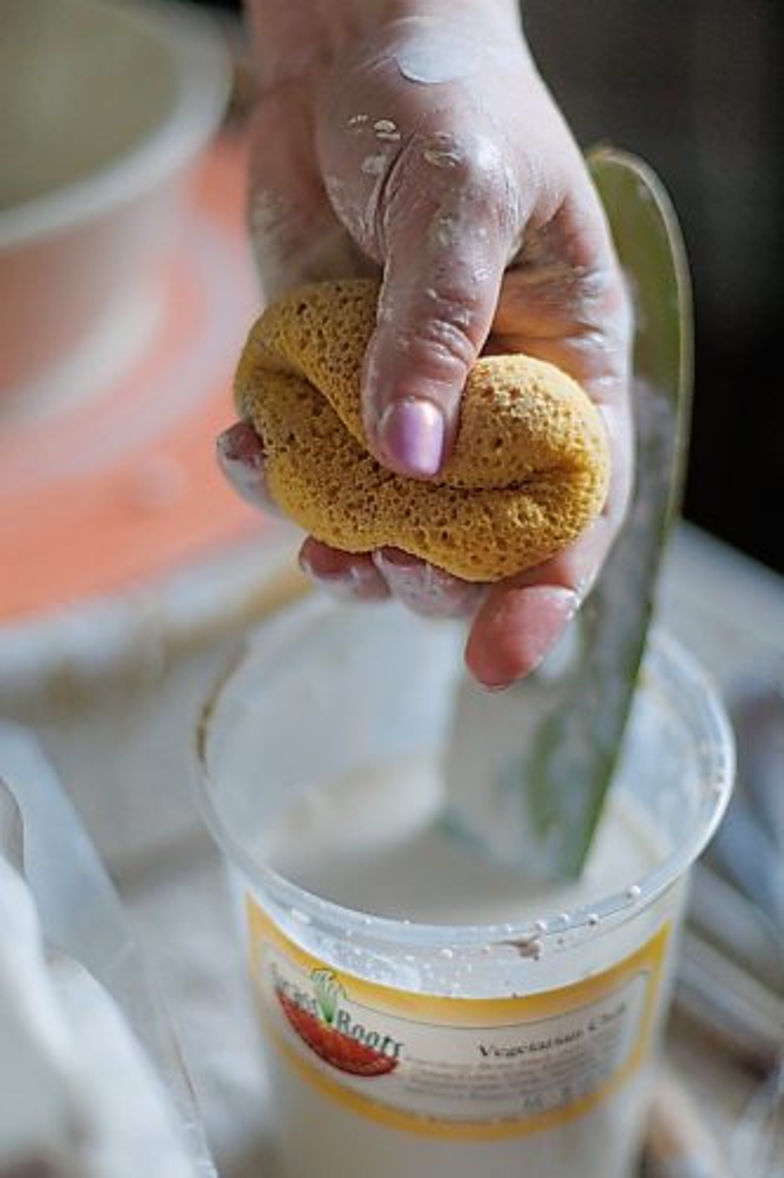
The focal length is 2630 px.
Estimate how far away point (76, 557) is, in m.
0.747
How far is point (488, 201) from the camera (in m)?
0.539
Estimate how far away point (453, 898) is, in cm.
65.4
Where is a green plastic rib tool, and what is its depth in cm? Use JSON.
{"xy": [587, 707], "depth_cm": 63.6}
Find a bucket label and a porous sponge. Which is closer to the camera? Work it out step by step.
Bucket label: pixel (455, 1040), depth: about 58.9 cm
Porous sponge: pixel (486, 467), depth: about 53.0 cm
Compare the depths: 53.0 < 58.9
Closer: porous sponge
